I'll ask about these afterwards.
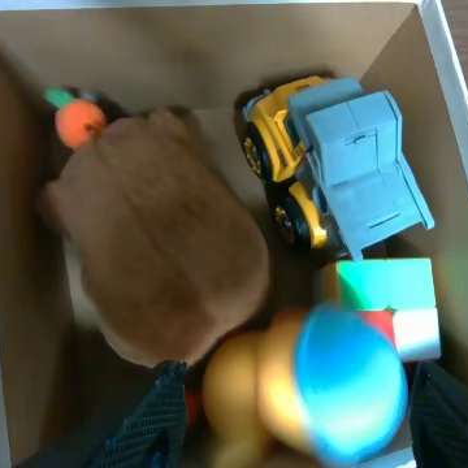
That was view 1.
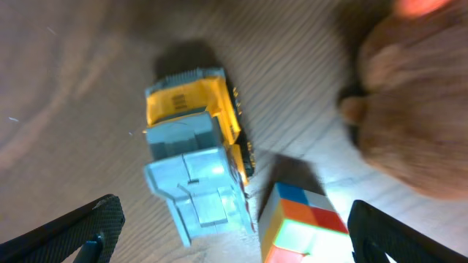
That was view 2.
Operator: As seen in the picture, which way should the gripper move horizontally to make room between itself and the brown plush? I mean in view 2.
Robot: left
